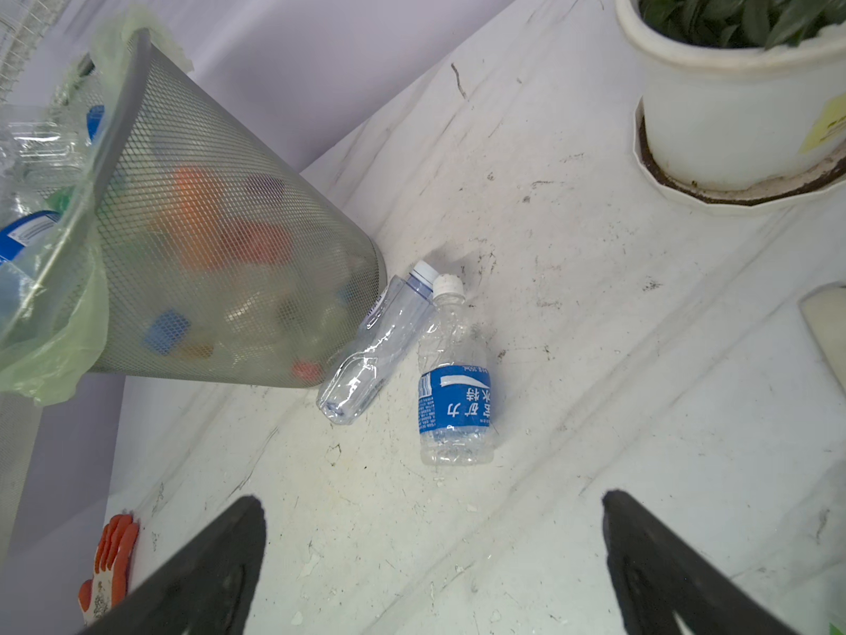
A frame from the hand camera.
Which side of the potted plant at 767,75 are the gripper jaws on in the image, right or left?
Left
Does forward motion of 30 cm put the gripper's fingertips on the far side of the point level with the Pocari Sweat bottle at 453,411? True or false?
True
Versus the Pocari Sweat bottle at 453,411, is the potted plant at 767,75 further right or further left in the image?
Right
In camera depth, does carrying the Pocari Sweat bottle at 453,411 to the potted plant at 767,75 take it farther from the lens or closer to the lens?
Closer
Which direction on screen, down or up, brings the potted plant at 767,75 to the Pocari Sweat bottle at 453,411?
Down
